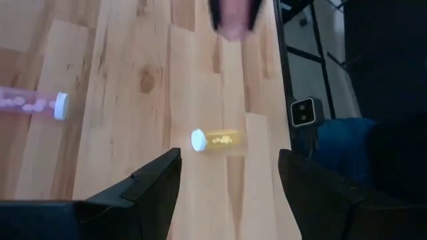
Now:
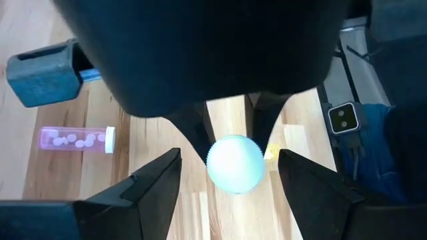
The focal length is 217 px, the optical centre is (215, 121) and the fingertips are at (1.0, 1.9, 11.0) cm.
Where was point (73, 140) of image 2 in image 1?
[20, 103]
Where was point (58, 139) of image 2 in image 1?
[3, 100]
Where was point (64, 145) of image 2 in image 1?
[9, 107]
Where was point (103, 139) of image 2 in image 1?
[53, 104]
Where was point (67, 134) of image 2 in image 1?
[13, 96]
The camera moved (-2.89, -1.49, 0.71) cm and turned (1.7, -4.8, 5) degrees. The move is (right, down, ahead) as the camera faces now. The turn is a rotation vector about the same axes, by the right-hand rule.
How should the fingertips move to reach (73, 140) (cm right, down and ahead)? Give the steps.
Match in image 1: (20, 103)
Lens distortion: small
With the camera's turn undone = (20, 103) rotated by (-1.7, 4.8, -5) degrees = (50, 126)
Parallax in x = 50 - 73 = -23 px
Pixels from centre = 50 - 215 = -165 px
Depth = (focal length * move right - pixels from centre * move ahead) / parallax = (217 * (-2.89) - (-165) * 0.71) / (-23) = (-627.13 - (-117.15)) / (-23) = -509.98 / (-23) = 22.2 cm
Right of the camera ≈ -14.7 cm
Down from the camera ≈ 1.9 cm
From the fingertips = (right, down, depth) - fingertips = (-14.7, 1.9, 22.2) - (1.0, 1.9, 11.0) = (-15.7, 0.0, 11.2) cm
Between the fingers? no
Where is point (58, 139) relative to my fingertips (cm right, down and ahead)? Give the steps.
Match in image 1: (3, 100)
Lens distortion: small
With the camera's turn undone = (3, 100) rotated by (-1.7, 4.8, -5) degrees = (35, 124)
Parallax in x = 35 - 58 = -23 px
Pixels from centre = 35 - 215 = -180 px
Depth = (focal length * move right - pixels from centre * move ahead) / parallax = (217 * (-2.89) - (-180) * 0.71) / (-23) = (-627.13 - (-127.8)) / (-23) = -499.33 / (-23) = 21.7 cm
Right of the camera ≈ -15.9 cm
Down from the camera ≈ 1.7 cm
From the fingertips = (right, down, depth) - fingertips = (-15.9, 1.7, 21.7) - (1.0, 1.9, 11.0) = (-16.9, -0.2, 10.7) cm
Between the fingers? no
